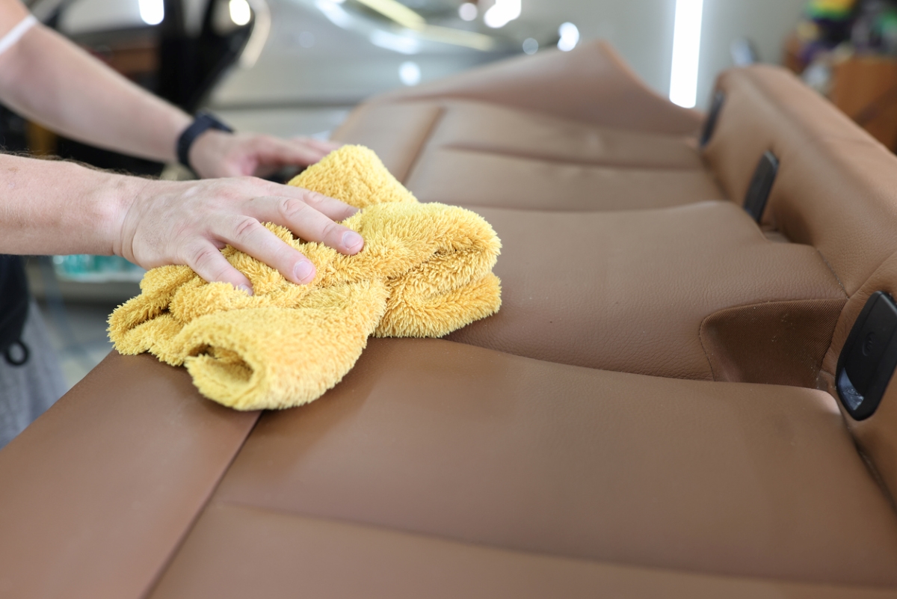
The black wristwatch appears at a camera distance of 88.2 centimetres.
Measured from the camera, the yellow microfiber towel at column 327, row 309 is 58.0 centimetres away.
